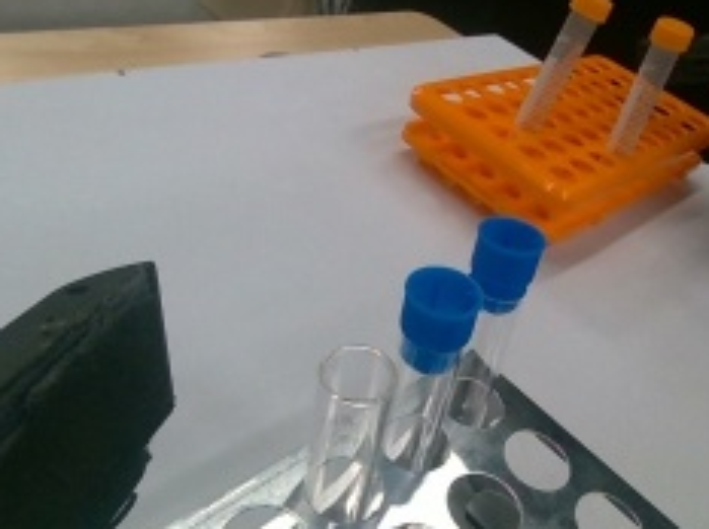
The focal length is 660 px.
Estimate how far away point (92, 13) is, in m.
1.810
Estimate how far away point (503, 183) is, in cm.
39.1
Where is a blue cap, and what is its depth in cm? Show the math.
Location: (509, 238)
Edge pixels: (485, 309), (518, 221)
Apparent size = sqrt((518 - 485)**2 + (309 - 221)**2) = 94 px
Real size ~ 2.3 cm
Depth = focal length * real size / apparent size = 660 * 2.3 / 94 = 16.1 cm
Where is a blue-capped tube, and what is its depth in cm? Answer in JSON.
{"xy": [442, 293], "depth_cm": 13.8}
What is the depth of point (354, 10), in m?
1.535
